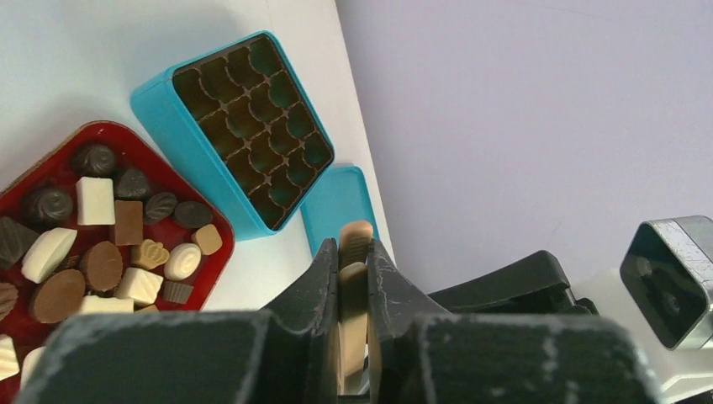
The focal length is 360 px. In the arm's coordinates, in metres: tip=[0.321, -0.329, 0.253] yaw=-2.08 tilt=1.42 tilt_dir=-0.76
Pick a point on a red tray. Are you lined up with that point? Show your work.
Red tray: pixel (50, 172)
Where the gripper would land if it went straight down: (91, 292)
Error right in the picture ≈ -0.043 m
Error up in the picture ≈ 0.078 m
Picture right, in the arm's axes = (cos(yaw), sin(yaw)) = (cos(-2.08), sin(-2.08)) = (-0.487, -0.873)
Picture up, in the arm's axes = (-sin(yaw), cos(yaw)) = (0.873, -0.487)
Move = error right × picture right + error up × picture up = -0.043 × (-0.487, -0.873) + 0.078 × (0.873, -0.487) = (0.089, 0.000) m
Goal = tip + move = (0.321, -0.329) + (0.089, 0.000) = (0.410, -0.329) m
Length of the move = √(0.089² + 0.000²) = 0.089 m
Lined up (within 0.02 m)? 0.089 ≥ 0.02, so no
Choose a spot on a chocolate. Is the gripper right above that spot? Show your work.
Chocolate: pixel (55, 303)
Where the gripper would land if it went straight down: (91, 292)
Error right in the picture ≈ -0.018 m
Error up in the picture ≈ -0.010 m
Picture right, in the arm's axes = (cos(yaw), sin(yaw)) = (cos(-2.08), sin(-2.08)) = (-0.487, -0.873)
Picture up, in the arm's axes = (-sin(yaw), cos(yaw)) = (0.873, -0.487)
Move = error right × picture right + error up × picture up = -0.018 × (-0.487, -0.873) + (-0.010) × (0.873, -0.487) = (0.000, 0.021) m
Goal = tip + move = (0.321, -0.329) + (0.000, 0.021) = (0.321, -0.308) m
Length of the move = √(0.000² + 0.021²) = 0.021 m
Lined up (within 0.02 m)? 0.021 ≥ 0.02, so no
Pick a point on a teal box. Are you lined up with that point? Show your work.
Teal box: pixel (224, 109)
Where the gripper would land if it went straight down: (91, 292)
Error right in the picture ≈ 0.057 m
Error up in the picture ≈ 0.179 m
Picture right, in the arm's axes = (cos(yaw), sin(yaw)) = (cos(-2.08), sin(-2.08)) = (-0.487, -0.873)
Picture up, in the arm's axes = (-sin(yaw), cos(yaw)) = (0.873, -0.487)
Move = error right × picture right + error up × picture up = 0.057 × (-0.487, -0.873) + 0.179 × (0.873, -0.487) = (0.129, -0.137) m
Goal = tip + move = (0.321, -0.329) + (0.129, -0.137) = (0.450, -0.466) m
Length of the move = √(0.129² + (-0.137)²) = 0.188 m
Lined up (within 0.02 m)? 0.188 ≥ 0.02, so no
